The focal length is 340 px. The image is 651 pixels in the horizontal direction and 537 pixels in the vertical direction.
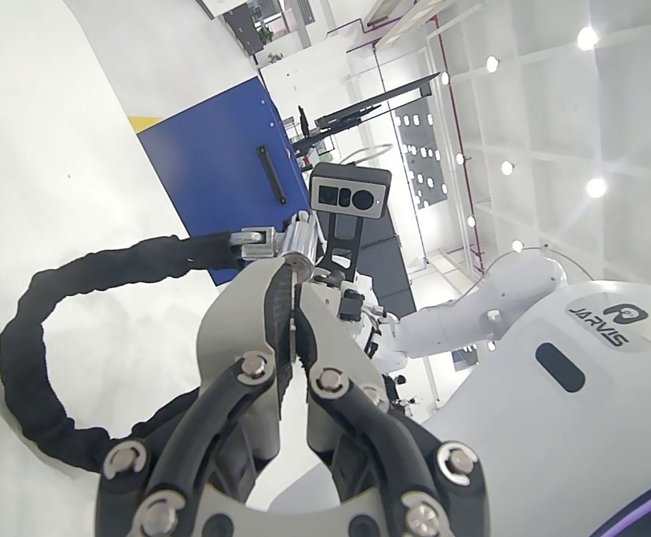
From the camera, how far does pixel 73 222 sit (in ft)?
1.07

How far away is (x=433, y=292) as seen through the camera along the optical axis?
689.1cm

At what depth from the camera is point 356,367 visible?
9.5 centimetres

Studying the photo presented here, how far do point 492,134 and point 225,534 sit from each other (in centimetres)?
725.5

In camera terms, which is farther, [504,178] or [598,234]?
[504,178]

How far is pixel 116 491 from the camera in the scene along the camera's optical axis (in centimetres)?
6.0

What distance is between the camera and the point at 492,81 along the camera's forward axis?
19.242 feet

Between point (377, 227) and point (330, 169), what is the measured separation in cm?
367.6

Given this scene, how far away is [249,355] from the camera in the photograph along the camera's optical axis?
93 millimetres

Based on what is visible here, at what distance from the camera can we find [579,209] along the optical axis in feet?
16.80

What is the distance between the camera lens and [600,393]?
311 millimetres

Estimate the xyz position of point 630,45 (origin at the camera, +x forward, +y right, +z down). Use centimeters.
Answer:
(375.9, 328.4, -240.1)

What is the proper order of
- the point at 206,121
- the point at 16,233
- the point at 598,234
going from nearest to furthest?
the point at 16,233 → the point at 206,121 → the point at 598,234

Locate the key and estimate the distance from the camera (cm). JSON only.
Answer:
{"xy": [291, 335], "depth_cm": 11.8}

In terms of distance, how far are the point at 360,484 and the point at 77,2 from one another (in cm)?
264.5

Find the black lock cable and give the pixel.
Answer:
(22, 365)

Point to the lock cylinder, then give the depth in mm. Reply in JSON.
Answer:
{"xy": [298, 241], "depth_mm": 162}

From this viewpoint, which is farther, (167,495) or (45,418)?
(45,418)

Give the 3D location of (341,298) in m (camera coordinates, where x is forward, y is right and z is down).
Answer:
(0.251, 0.012, 0.022)

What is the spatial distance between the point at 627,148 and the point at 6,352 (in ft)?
18.62
